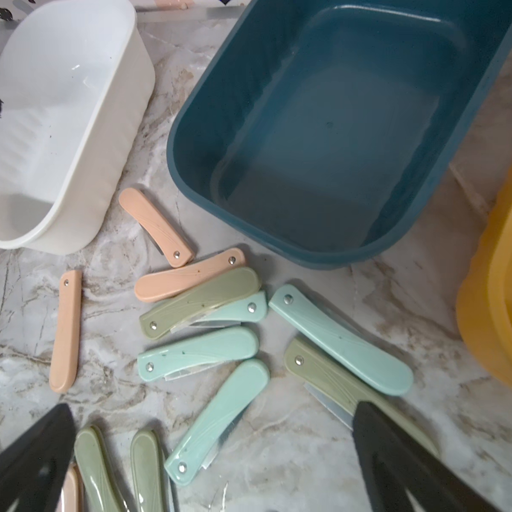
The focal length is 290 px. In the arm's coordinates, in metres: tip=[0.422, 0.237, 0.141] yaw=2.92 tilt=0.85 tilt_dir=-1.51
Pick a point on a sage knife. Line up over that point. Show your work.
Sage knife: at (321, 376)
Spot straight below the gripper: (268, 389)
Offset right in the picture ~ 0.036 m
Offset up in the picture ~ 0.009 m
Picture right, in the arm's axes = (cos(yaw), sin(yaw)) = (cos(2.92), sin(2.92)) = (-0.976, 0.220)
Picture up, in the arm's axes = (-sin(yaw), cos(yaw)) = (-0.220, -0.976)
Move = offset right * picture right + offset up * picture up = 0.036 * (-0.976, 0.220) + 0.009 * (-0.220, -0.976) = (-0.037, -0.001) m
Goal = tip + move = (0.422, 0.237) + (-0.037, -0.001) = (0.385, 0.236) m
Length of the move = sqrt((-0.037)**2 + (-0.001)**2) = 0.037 m
Lined up already (within 0.02 m)? 0.037 >= 0.02, so no
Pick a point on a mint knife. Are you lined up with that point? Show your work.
Mint knife: at (220, 417)
Spot straight below the gripper: (268, 389)
Offset right in the picture ~ -0.033 m
Offset up in the picture ~ -0.017 m
Picture right, in the arm's axes = (cos(yaw), sin(yaw)) = (cos(2.92), sin(2.92)) = (-0.976, 0.220)
Picture up, in the arm's axes = (-sin(yaw), cos(yaw)) = (-0.220, -0.976)
Move = offset right * picture right + offset up * picture up = -0.033 * (-0.976, 0.220) + (-0.017) * (-0.220, -0.976) = (0.036, 0.009) m
Goal = tip + move = (0.422, 0.237) + (0.036, 0.009) = (0.458, 0.246) m
Length of the move = sqrt(0.036**2 + 0.009**2) = 0.037 m
Lined up (within 0.02 m)? 0.037 >= 0.02, so no
